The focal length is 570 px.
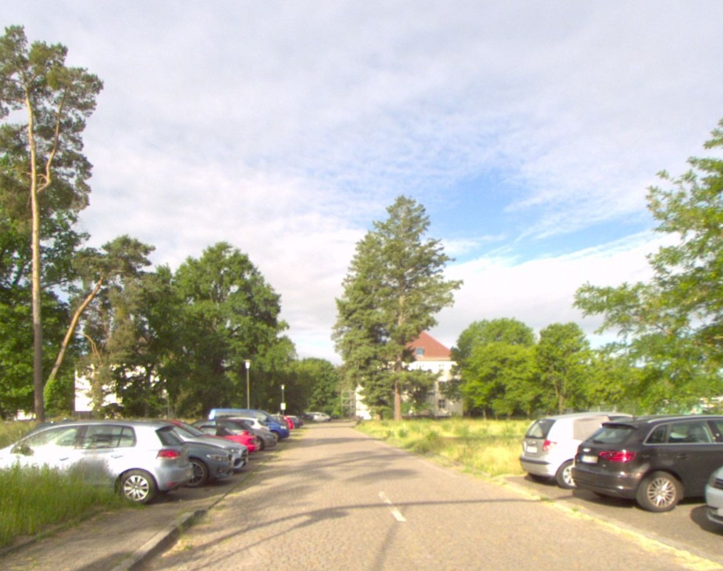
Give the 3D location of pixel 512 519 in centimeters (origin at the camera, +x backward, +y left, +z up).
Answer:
(-842, -241, -364)

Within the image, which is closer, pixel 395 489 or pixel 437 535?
pixel 437 535

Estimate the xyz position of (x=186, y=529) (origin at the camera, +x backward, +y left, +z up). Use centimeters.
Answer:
(-749, 247, -339)

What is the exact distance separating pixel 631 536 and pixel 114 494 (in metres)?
7.88

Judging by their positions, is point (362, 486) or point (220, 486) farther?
point (220, 486)

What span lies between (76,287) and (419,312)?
126 ft

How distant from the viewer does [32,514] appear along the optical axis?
6823mm

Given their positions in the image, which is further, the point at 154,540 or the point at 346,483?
the point at 346,483

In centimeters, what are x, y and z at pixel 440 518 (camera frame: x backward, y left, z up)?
(-839, -126, -361)

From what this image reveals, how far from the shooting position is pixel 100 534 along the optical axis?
7172mm

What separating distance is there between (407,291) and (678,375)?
217 ft

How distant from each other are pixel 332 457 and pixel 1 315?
148ft

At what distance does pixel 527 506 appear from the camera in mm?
9894

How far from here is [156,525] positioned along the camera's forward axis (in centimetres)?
778

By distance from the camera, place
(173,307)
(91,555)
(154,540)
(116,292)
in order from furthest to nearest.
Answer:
(173,307) > (116,292) > (154,540) > (91,555)

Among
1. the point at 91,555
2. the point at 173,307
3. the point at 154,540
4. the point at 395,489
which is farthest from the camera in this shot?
the point at 173,307

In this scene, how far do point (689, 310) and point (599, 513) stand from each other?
7.25m

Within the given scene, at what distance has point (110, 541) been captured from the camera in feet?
22.0

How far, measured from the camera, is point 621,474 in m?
8.07

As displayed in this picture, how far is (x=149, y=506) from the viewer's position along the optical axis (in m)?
9.16

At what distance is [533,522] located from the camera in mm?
8303

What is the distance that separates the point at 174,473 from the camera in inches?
378

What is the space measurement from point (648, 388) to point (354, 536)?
36.8 ft
